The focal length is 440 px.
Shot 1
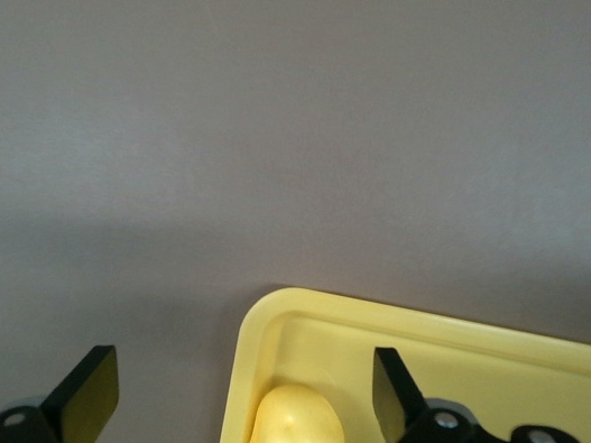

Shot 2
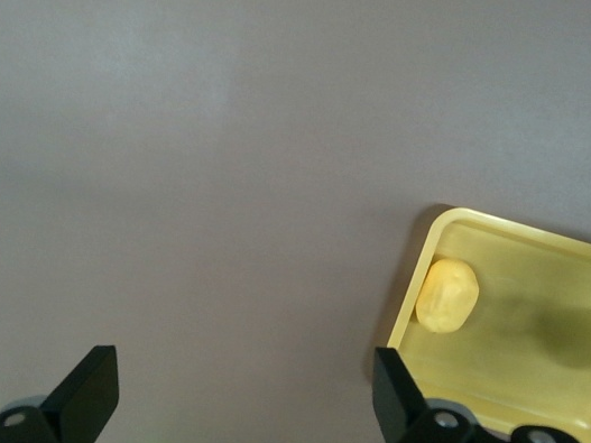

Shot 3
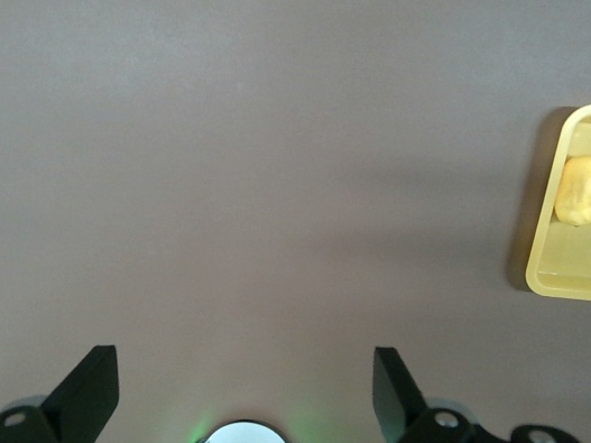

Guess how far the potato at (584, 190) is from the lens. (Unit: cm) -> 56.7 centimetres
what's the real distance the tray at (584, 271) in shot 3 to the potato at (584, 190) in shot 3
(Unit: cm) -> 13.9 centimetres
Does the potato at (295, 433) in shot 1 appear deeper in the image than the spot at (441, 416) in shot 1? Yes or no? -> yes
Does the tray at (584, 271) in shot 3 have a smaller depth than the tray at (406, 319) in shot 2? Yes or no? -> no
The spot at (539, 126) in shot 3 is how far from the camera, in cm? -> 58.5 centimetres
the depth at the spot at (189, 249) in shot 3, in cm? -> 62.8 centimetres
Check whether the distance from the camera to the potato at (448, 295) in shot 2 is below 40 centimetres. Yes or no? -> no
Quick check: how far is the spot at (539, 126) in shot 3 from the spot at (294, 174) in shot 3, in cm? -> 33.1 centimetres
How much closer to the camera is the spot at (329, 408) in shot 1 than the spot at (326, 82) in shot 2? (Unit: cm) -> 23.2 centimetres
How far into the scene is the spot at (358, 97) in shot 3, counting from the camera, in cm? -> 57.3 centimetres
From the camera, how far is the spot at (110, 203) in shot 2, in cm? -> 55.9 centimetres
